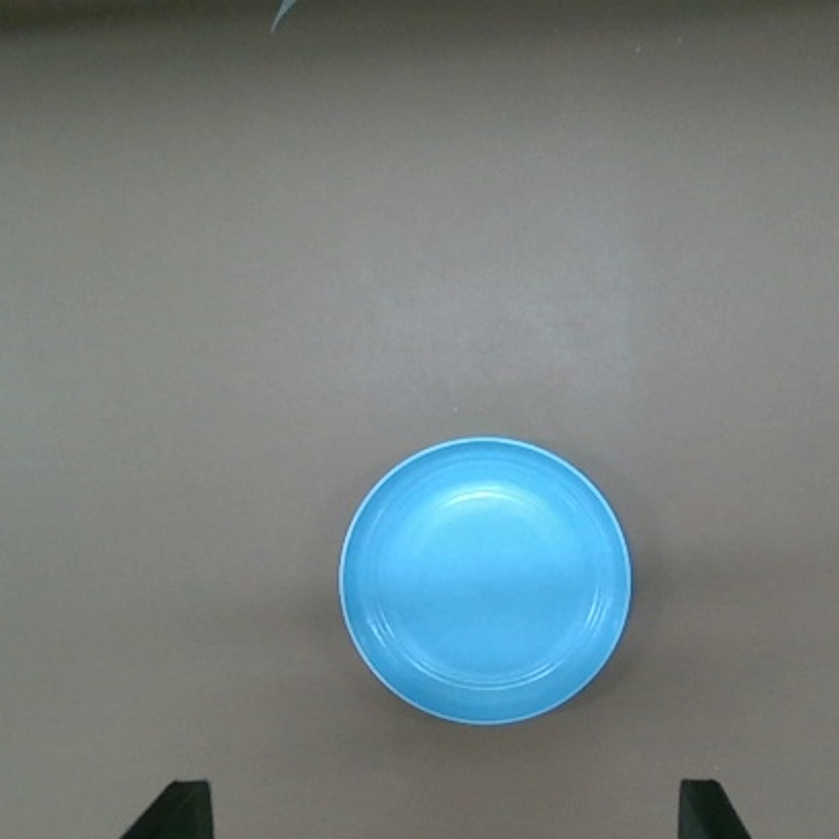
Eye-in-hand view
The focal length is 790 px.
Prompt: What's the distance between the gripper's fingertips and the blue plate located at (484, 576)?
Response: Distance is 0.392 m.

